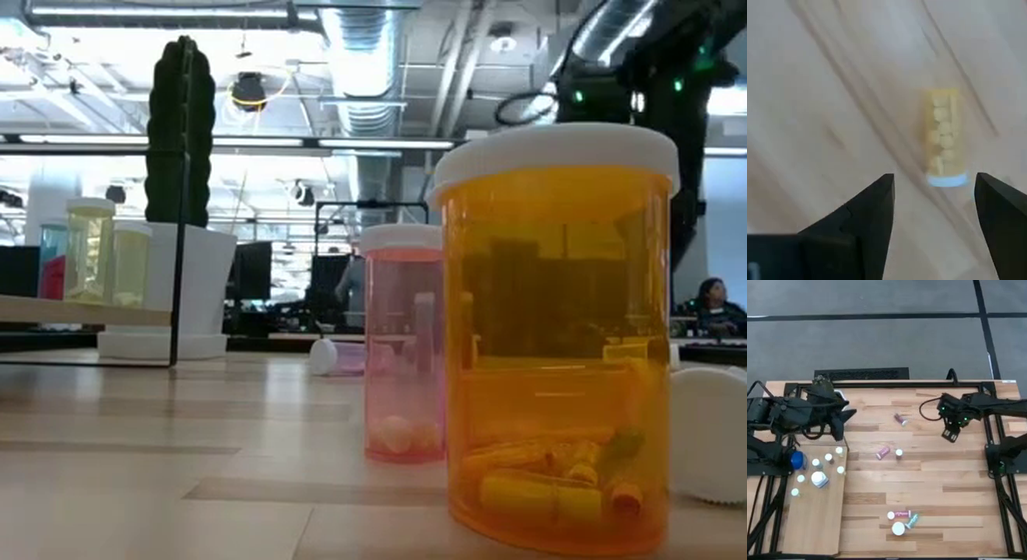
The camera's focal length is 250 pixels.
**Question:** How far are the fingers' ends from the small amber bottle at (944, 140)?
**Answer:** About 7.3 centimetres

